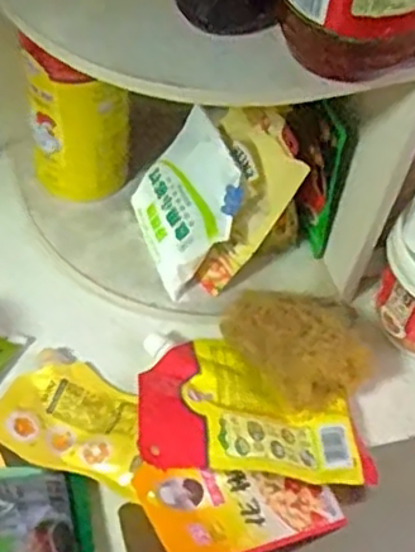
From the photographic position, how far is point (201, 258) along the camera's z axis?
2.370 ft

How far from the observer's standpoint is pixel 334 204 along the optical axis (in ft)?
2.34

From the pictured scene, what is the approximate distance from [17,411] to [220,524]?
0.19 meters

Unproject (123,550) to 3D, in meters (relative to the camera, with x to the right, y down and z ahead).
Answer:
(-0.067, 0.216, 0.622)

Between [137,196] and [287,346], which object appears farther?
[137,196]

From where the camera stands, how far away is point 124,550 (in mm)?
623

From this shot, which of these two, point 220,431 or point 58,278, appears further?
point 58,278

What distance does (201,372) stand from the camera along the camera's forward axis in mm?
704

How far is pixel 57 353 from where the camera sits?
2.357ft

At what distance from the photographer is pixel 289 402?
0.69 m

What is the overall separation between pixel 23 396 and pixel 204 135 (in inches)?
11.24

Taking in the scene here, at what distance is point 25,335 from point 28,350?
16 mm

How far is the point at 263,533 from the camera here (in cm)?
62.5

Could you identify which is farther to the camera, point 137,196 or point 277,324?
point 137,196

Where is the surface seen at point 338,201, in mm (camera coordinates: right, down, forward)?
(113, -65, 710)

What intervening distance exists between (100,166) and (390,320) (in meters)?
0.31

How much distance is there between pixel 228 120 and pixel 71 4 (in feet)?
0.71

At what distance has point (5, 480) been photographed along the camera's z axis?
61.4 centimetres

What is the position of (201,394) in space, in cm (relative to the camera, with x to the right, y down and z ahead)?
(-0.6, 10.1, 67.5)

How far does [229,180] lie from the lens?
68.9 centimetres

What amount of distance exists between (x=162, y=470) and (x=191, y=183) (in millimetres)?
258
